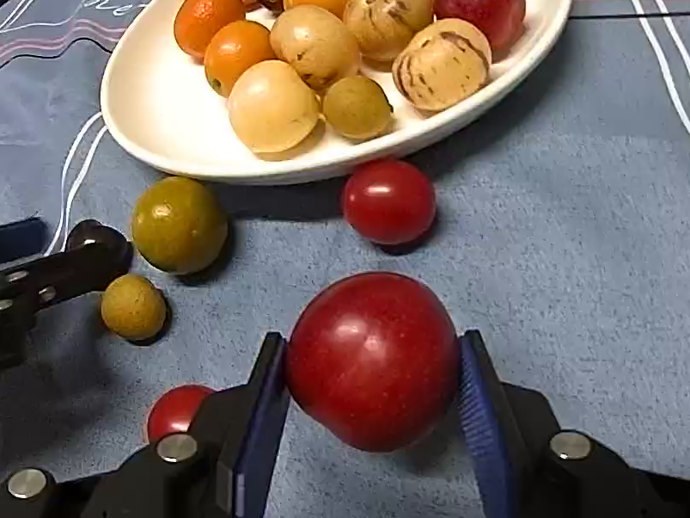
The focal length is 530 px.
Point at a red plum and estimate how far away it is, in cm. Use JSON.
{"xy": [370, 360], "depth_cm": 10.3}
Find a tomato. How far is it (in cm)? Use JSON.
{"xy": [387, 202], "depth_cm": 17.7}
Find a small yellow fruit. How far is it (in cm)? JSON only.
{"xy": [134, 306], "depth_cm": 17.9}
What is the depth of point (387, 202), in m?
0.18
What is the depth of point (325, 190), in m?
0.21
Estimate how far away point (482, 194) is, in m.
0.19
